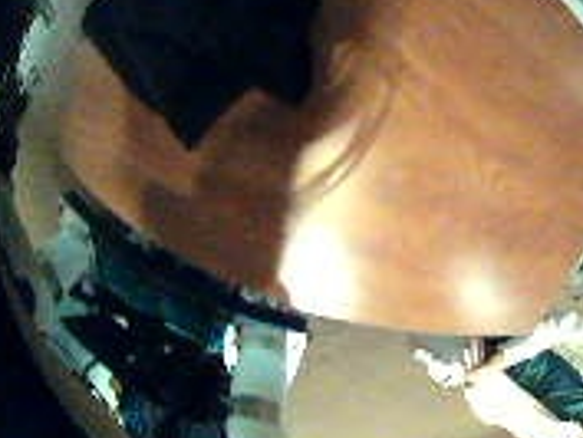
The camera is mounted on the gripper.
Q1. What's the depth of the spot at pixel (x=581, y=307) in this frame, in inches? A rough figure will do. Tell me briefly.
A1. Seen from the camera, the spot at pixel (x=581, y=307) lies at a depth of 55 in.

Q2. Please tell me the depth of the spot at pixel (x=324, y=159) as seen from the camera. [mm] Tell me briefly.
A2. The spot at pixel (x=324, y=159) has a depth from the camera of 287 mm.

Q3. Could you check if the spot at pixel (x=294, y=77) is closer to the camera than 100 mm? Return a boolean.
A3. False

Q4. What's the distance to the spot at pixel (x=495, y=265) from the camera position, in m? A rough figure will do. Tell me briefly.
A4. Relative to the camera, the spot at pixel (x=495, y=265) sits at a depth of 0.31 m.

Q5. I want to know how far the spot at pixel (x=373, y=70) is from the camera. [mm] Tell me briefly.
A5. Measured from the camera, the spot at pixel (x=373, y=70) is 235 mm away.

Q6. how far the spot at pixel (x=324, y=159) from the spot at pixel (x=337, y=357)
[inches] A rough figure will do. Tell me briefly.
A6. From the spot at pixel (x=324, y=159) to the spot at pixel (x=337, y=357) it is 61 in.

